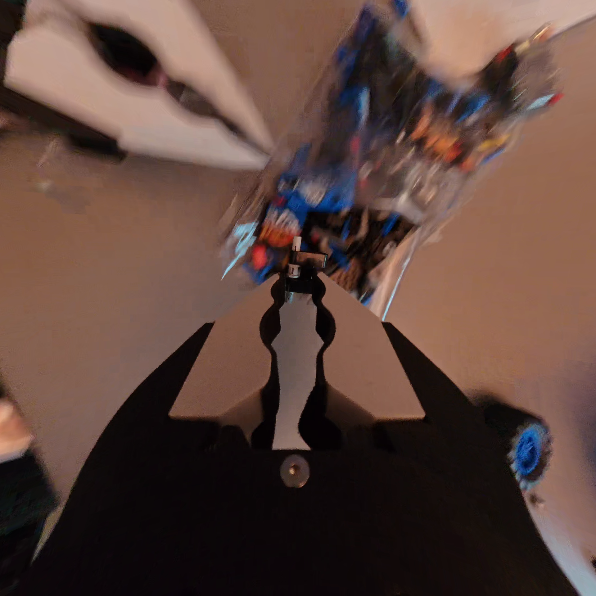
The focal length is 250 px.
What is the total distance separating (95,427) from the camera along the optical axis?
0.208 m

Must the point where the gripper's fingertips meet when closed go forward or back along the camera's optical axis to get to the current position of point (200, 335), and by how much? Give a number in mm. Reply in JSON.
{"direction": "back", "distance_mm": 64}

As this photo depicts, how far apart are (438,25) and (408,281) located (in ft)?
0.649

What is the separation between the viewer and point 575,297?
0.209m

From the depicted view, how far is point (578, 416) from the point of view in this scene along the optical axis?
0.214 m

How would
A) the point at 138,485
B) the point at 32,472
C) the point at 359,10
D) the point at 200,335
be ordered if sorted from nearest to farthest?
the point at 138,485
the point at 200,335
the point at 359,10
the point at 32,472

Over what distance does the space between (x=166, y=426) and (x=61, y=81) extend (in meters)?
0.139

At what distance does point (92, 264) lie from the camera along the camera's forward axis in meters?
0.203

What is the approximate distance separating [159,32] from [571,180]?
0.297 metres

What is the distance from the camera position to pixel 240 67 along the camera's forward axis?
197 millimetres

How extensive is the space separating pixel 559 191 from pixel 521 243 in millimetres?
51

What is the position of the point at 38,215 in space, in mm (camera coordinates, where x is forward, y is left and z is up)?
(200, 208, 66)

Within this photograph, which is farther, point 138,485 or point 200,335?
point 200,335

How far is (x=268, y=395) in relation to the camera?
0.232 ft

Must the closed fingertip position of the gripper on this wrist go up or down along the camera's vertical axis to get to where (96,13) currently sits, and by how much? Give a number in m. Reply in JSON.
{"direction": "up", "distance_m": 0.093}

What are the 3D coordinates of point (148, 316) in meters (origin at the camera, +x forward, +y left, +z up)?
(0.205, 0.123, -0.015)

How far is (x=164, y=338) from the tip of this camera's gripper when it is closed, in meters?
0.132

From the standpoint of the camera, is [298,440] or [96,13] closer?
[96,13]

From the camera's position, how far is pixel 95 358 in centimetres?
20.6

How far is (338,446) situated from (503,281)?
195 millimetres

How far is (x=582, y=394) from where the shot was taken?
0.213m

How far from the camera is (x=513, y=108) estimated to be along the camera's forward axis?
183 millimetres

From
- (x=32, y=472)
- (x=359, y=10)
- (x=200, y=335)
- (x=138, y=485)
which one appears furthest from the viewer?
(x=32, y=472)

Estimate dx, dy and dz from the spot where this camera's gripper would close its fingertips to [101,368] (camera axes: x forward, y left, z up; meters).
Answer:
(0.054, 0.162, -0.073)

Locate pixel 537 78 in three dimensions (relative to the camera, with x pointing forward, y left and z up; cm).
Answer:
(17.7, -16.9, 15.5)

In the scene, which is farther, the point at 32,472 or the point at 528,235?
the point at 32,472

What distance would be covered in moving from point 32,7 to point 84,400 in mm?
238
